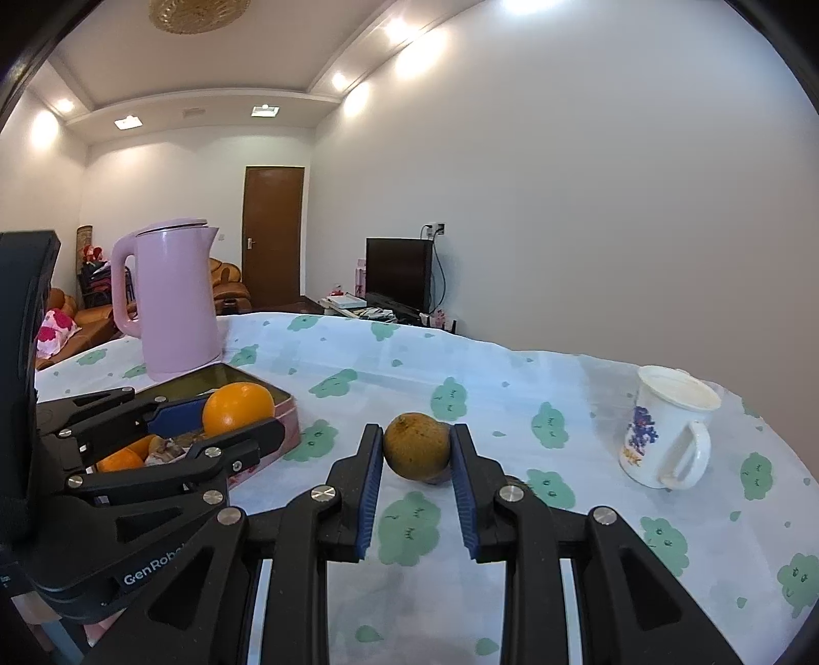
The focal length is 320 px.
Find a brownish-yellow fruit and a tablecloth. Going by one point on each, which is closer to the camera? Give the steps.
Brownish-yellow fruit: at (417, 445), depth: about 10.7 cm
Tablecloth: at (512, 369), depth: about 37.2 cm
Depths: 10.7 < 37.2
Closer to the camera: brownish-yellow fruit
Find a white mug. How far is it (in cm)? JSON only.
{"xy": [666, 435], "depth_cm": 20.0}
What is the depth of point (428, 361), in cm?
40.1
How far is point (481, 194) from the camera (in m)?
1.506
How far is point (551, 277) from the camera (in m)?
1.268
